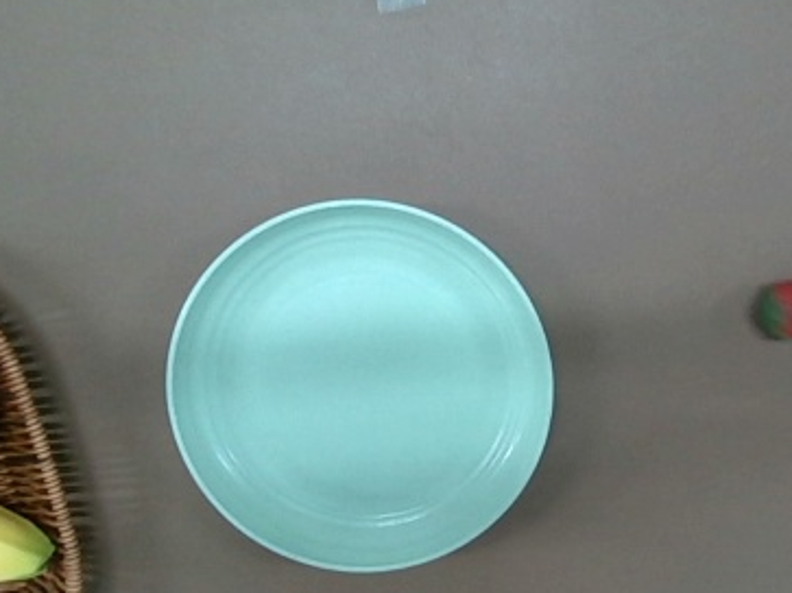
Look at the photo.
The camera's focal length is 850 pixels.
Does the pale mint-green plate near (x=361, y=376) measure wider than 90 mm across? Yes
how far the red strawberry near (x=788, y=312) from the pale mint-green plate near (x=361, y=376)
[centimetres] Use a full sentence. The direct distance between the red strawberry near (x=788, y=312) and the pale mint-green plate near (x=361, y=376) works out to 23.2 cm.
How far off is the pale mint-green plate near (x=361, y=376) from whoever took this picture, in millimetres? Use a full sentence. The pale mint-green plate near (x=361, y=376) lies at roughly 452 mm from the camera.
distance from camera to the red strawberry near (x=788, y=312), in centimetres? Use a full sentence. The distance from the camera to the red strawberry near (x=788, y=312) is 45.5 cm.
